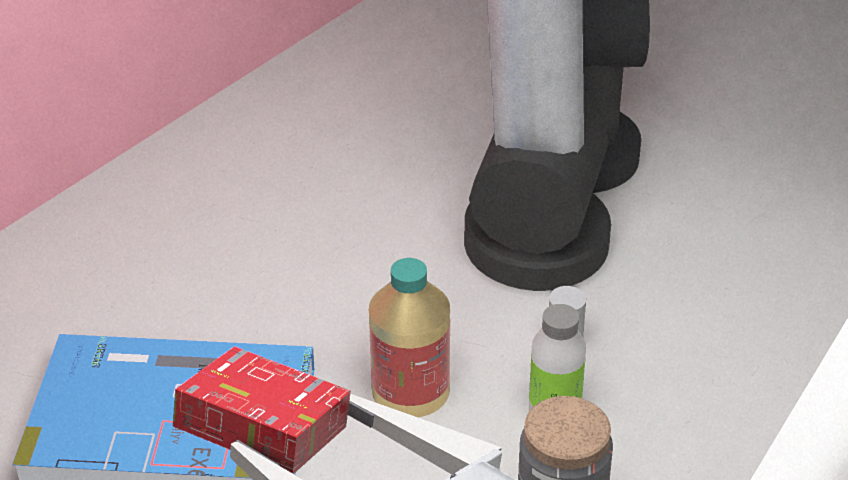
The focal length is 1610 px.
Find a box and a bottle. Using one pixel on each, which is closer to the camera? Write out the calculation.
Box: pixel (261, 408), depth ≈ 97.8 cm
Bottle: pixel (410, 341), depth ≈ 132.5 cm
Compare the depths: 97.8 < 132.5
Closer to the camera: box
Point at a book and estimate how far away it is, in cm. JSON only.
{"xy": [127, 410], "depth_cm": 135.3}
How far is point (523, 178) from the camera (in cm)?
143.5
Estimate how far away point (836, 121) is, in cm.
170.9
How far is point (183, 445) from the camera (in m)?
1.323
